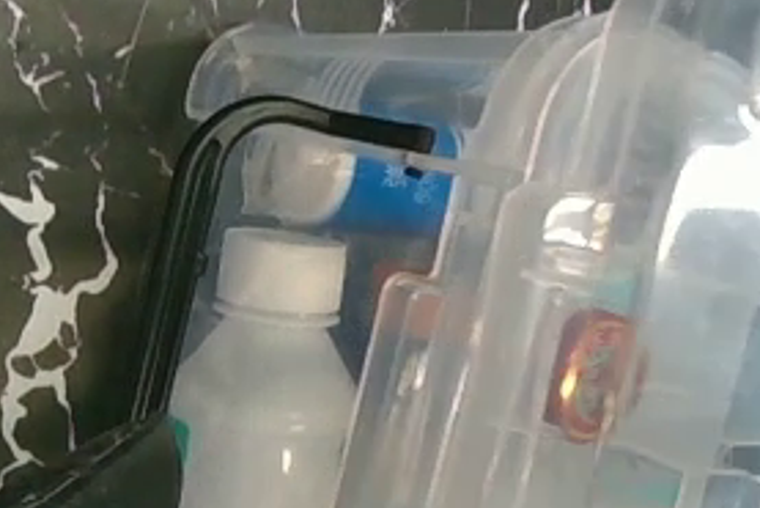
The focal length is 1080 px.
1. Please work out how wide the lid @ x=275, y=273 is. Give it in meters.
approximately 0.019 meters
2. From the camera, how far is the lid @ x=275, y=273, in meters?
approximately 0.240 meters
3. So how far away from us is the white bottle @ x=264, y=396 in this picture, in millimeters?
approximately 237 millimeters
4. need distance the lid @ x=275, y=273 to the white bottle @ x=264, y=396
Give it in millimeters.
approximately 27 millimeters
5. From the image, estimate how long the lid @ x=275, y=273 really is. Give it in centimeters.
approximately 2.7 centimeters
